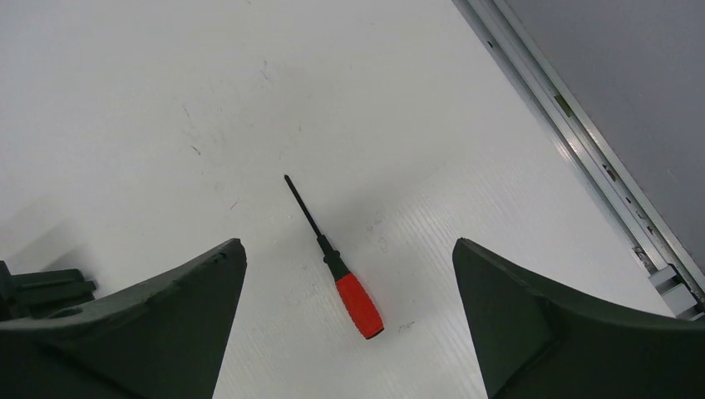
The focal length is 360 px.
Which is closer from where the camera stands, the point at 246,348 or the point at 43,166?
the point at 246,348

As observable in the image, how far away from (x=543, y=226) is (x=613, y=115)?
0.120 m

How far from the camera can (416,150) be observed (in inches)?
13.26

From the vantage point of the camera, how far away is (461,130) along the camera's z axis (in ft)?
1.104

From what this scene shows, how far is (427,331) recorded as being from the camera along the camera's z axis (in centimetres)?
31.6

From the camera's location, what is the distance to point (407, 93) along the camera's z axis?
1.136ft

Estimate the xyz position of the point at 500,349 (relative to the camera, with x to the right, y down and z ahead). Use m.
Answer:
(0.043, 0.043, 0.104)

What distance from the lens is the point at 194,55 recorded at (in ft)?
1.220

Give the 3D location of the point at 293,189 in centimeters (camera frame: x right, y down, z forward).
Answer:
(-5.7, -1.2, 34.0)

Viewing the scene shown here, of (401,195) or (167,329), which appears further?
(401,195)

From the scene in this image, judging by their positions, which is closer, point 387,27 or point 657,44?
point 657,44

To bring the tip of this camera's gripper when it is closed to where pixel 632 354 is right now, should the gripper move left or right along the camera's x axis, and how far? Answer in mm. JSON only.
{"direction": "right", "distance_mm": 44}

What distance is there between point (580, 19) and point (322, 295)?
13.20 inches

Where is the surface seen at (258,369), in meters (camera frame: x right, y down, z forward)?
(-0.085, 0.151, 0.323)

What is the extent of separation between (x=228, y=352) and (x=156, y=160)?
7.91 inches

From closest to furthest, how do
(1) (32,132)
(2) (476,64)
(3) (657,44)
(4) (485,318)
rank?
(4) (485,318)
(3) (657,44)
(2) (476,64)
(1) (32,132)

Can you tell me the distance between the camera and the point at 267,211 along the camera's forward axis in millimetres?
342

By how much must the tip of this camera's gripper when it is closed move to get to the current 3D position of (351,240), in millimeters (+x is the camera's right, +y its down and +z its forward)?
(0, 17, 181)

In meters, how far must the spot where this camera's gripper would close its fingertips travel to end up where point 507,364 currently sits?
0.072

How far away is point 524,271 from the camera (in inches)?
4.14

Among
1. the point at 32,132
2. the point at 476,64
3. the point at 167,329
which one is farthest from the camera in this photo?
the point at 32,132

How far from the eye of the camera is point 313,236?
0.334 m

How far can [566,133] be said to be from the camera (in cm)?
33.2

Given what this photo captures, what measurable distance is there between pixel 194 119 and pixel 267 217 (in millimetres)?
128

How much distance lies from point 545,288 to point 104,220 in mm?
399

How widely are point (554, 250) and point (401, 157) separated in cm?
15.9

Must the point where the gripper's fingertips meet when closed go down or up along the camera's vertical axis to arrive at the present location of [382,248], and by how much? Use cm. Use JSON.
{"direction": "down", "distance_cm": 2.4}
